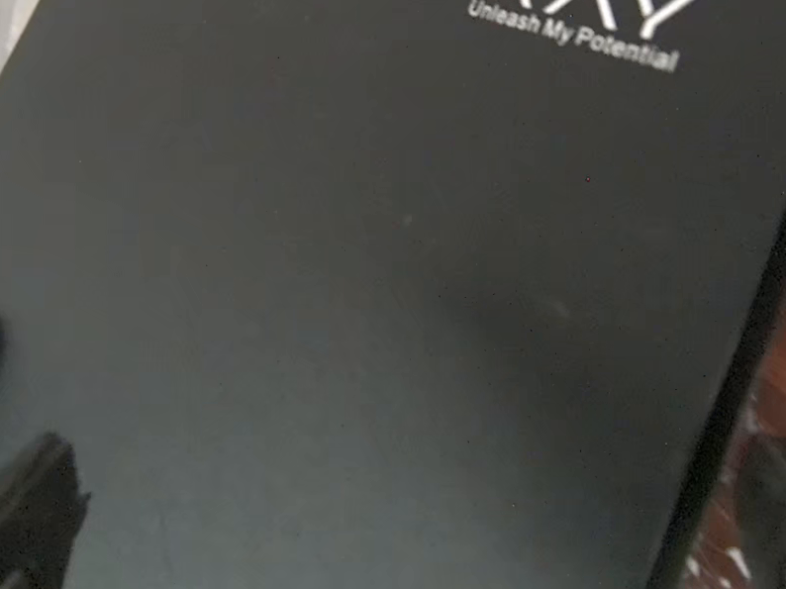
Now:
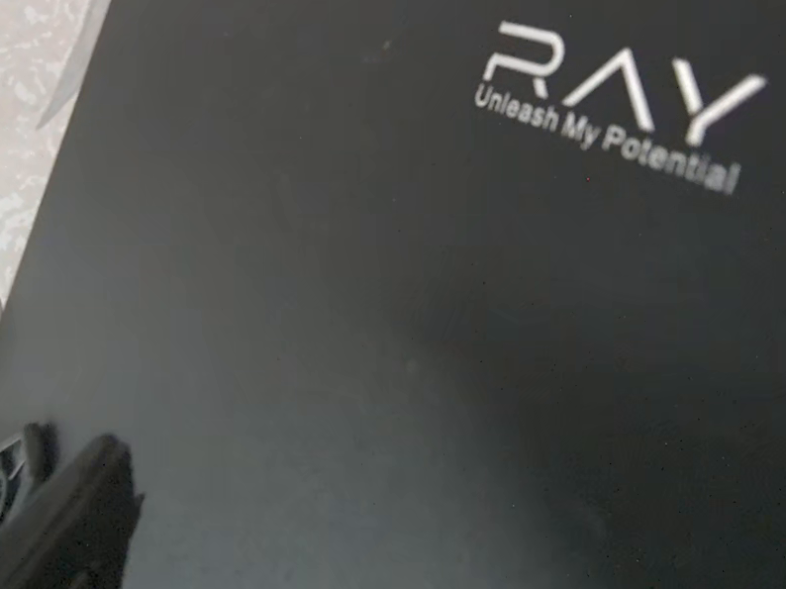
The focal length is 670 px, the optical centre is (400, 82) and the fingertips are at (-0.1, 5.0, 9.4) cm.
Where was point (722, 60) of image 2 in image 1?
out of view
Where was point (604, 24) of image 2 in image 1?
out of view
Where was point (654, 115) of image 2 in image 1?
[616, 18]
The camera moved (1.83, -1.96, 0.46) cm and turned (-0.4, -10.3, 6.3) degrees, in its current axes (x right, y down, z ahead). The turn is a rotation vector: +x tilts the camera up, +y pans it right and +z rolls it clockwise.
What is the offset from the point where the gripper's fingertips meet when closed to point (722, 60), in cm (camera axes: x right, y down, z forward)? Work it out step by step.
In image 1: out of view, so can't triangulate
Depth ≈ 9.0 cm
Right of the camera = (x - centre x) · depth / focal length = (722 - 400) · 9.0 / 670 = 4.3 cm
Down from the camera = (y - centre y) · depth / focal length = (60 - 82) · 9.0 / 670 = -0.3 cm
From the fingertips = (right, down, depth) - fingertips = (4.3, -0.3, 9.0) - (-0.1, 5.0, 9.4) = (4.4, -5.3, -0.4) cm
Between the fingers? no
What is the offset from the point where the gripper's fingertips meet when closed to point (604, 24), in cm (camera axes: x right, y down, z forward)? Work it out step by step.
In image 1: out of view, so can't triangulate
Depth ≈ 10.4 cm
Right of the camera = (x - centre x) · depth / focal length = (604 - 400) · 10.4 / 670 = 3.2 cm
Down from the camera = (y - centre y) · depth / focal length = (24 - 82) · 10.4 / 670 = -0.9 cm
From the fingertips = (right, down, depth) - fingertips = (3.2, -0.9, 10.4) - (-0.1, 5.0, 9.4) = (3.3, -5.9, 1.0) cm
Between the fingers? no
